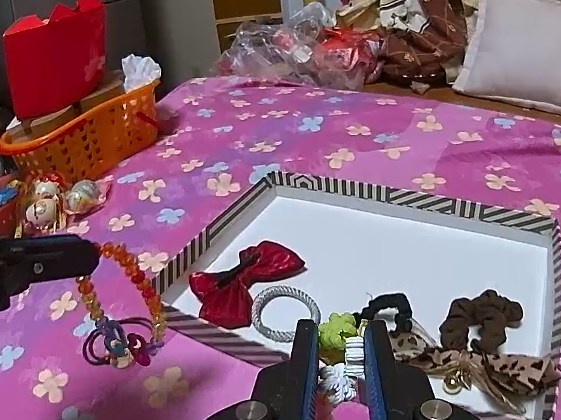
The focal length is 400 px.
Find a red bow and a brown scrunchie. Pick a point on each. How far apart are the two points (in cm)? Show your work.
Red bow: at (225, 296), depth ≈ 33.8 cm
Brown scrunchie: at (489, 310), depth ≈ 27.3 cm
Difference across the image ≈ 20.7 cm
Depth difference = 33.8 - 27.3 = 6.5 cm
Total distance = √(difference across the image² + depth difference²) = √(20.7² + 6.5²) = 21.7 cm
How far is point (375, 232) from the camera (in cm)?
41.9
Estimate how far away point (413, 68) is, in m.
0.92
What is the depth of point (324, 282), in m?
0.37
